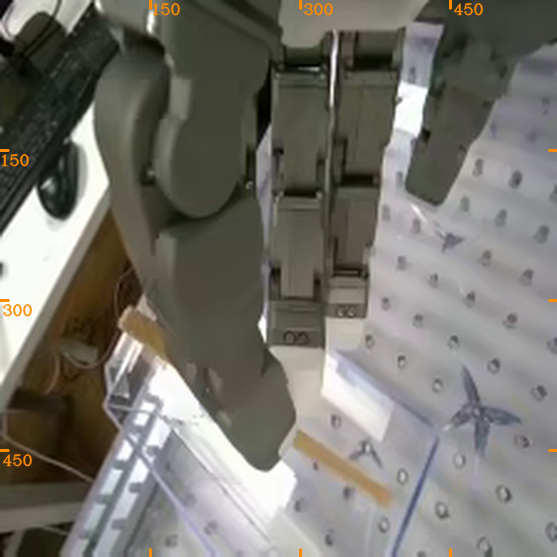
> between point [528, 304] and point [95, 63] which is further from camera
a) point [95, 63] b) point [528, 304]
a) point [95, 63]
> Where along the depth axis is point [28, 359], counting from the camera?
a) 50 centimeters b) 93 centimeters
a) 50 centimeters
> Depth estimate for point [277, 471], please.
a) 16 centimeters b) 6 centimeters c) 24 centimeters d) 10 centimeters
c) 24 centimeters
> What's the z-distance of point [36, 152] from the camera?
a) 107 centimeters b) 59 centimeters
b) 59 centimeters
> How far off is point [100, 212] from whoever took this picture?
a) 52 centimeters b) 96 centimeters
a) 52 centimeters
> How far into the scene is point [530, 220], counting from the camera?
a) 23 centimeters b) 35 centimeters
a) 23 centimeters
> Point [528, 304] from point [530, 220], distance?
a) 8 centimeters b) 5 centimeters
b) 5 centimeters
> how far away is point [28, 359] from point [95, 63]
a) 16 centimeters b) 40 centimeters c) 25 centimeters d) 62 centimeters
b) 40 centimeters
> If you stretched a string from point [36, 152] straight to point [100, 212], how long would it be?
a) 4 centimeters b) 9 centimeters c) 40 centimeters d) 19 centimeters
d) 19 centimeters
